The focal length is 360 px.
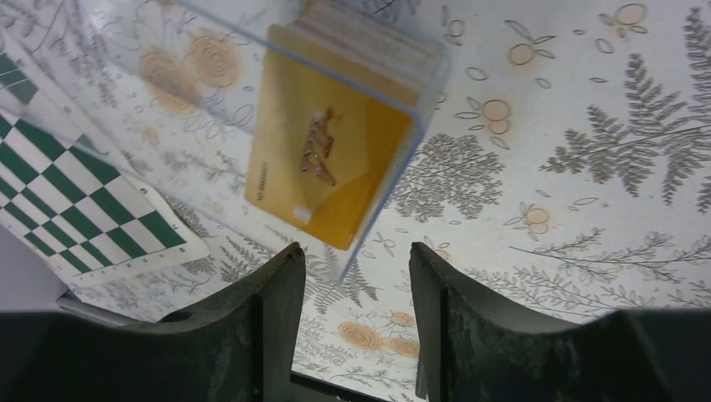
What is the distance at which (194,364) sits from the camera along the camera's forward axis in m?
0.052

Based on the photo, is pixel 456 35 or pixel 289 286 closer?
pixel 289 286

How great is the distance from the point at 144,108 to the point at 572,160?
244 mm

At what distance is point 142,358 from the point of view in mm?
45

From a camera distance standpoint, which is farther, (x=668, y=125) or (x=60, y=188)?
(x=60, y=188)

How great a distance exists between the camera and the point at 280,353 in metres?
0.104

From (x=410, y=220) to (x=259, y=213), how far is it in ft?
0.358

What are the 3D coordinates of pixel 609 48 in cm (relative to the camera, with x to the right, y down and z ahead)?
(8.8, -5.5, 12.6)

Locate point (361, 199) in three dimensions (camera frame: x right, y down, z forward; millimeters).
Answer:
(1, -2, 145)

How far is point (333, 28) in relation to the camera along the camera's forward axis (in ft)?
0.445

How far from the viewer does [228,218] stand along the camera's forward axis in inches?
10.68

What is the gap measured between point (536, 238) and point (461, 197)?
0.044 metres

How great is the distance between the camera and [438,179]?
0.607 feet

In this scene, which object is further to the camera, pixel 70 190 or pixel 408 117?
pixel 70 190

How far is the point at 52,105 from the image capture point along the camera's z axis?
260mm

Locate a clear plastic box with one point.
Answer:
[423, 96]

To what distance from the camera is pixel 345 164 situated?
13.7 centimetres

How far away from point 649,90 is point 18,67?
0.363 m
